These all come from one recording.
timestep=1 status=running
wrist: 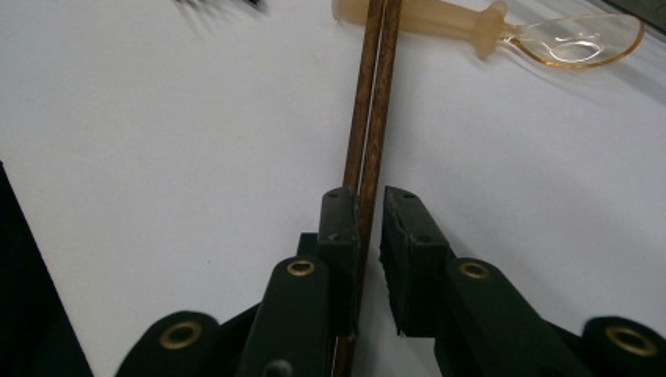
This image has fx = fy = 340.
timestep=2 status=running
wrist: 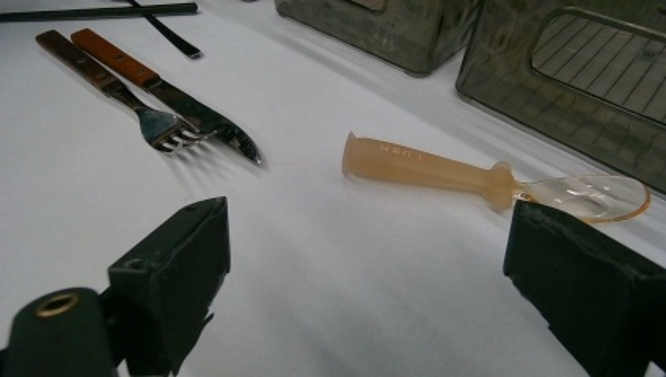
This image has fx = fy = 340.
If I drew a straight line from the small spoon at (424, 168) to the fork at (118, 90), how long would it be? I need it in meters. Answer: The Euclidean distance from the small spoon at (424, 168) to the fork at (118, 90) measures 0.190 m.
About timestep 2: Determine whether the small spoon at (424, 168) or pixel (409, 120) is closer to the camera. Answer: The small spoon at (424, 168) and pixel (409, 120) differ in depth, and the closer of them is the small spoon at (424, 168).
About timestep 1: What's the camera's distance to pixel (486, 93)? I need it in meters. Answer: Pixel (486, 93) appears at a camera distance of 0.147 m.
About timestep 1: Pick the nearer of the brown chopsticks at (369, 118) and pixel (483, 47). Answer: The brown chopsticks at (369, 118) and pixel (483, 47) differ in depth, and the closer of them is the brown chopsticks at (369, 118).
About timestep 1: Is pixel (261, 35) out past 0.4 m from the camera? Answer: no
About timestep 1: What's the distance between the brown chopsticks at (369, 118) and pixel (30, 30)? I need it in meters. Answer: As the crow flies, the brown chopsticks at (369, 118) to pixel (30, 30) is 0.216 m.
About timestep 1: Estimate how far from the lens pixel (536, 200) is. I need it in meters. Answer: From the lens, pixel (536, 200) is about 0.124 m away.
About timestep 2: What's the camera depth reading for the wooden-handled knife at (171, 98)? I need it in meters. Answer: The depth of the wooden-handled knife at (171, 98) is 0.205 m.
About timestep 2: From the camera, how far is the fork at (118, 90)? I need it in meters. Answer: In camera coordinates, the fork at (118, 90) has a depth of 0.211 m.
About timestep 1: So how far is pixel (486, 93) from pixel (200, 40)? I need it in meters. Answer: The straight-line distance between pixel (486, 93) and pixel (200, 40) is 0.144 m.
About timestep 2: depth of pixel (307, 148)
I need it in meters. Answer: The camera sees pixel (307, 148) at a depth of 0.183 m.
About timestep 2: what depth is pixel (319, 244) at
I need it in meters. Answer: Pixel (319, 244) is at a depth of 0.146 m.
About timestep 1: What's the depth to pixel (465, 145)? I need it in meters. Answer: From the look of it, pixel (465, 145) is 0.138 m from the camera.
